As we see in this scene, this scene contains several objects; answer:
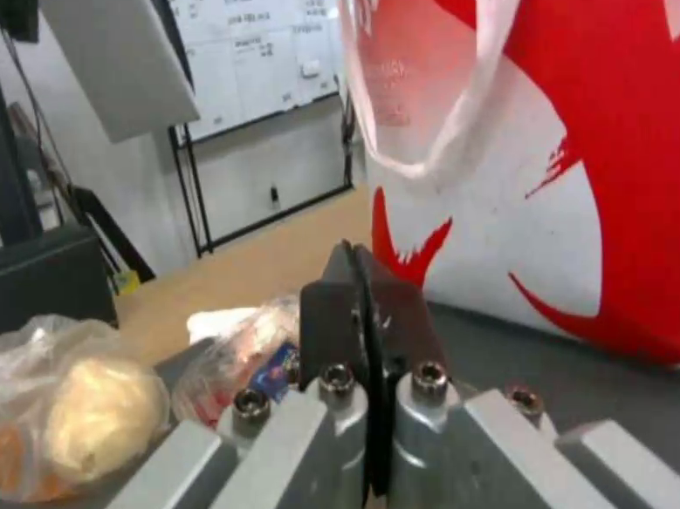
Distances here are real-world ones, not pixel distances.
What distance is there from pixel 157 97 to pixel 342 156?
219.9cm

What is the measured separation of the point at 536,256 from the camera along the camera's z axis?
265 mm

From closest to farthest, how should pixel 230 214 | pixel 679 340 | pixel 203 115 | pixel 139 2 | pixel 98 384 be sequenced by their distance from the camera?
pixel 679 340
pixel 98 384
pixel 139 2
pixel 203 115
pixel 230 214

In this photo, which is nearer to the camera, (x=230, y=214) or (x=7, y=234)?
(x=7, y=234)

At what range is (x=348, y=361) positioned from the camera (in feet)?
0.341

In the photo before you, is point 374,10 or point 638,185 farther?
point 374,10

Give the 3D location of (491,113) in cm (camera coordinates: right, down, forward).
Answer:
(8.4, -5.9, 24.4)

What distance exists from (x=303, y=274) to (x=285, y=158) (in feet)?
9.299

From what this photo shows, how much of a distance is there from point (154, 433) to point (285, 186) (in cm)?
305.5

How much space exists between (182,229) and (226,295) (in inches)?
95.92

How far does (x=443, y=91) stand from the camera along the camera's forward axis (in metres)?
0.256

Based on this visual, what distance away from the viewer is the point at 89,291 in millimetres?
469

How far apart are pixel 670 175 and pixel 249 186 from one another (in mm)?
3025

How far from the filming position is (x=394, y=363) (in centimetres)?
10.3

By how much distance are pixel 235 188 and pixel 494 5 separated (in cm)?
296.9

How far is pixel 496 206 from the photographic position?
269 mm

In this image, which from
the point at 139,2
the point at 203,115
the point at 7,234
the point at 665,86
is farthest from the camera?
the point at 203,115

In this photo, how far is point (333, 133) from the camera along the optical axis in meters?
3.511

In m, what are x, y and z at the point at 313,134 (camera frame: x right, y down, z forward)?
(-0.213, -0.714, 3.399)

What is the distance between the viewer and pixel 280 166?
324.6 cm

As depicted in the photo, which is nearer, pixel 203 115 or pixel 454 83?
pixel 454 83

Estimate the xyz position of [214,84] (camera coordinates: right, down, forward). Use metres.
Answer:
(-0.793, -0.805, 2.653)

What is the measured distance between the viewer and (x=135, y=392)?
0.942ft
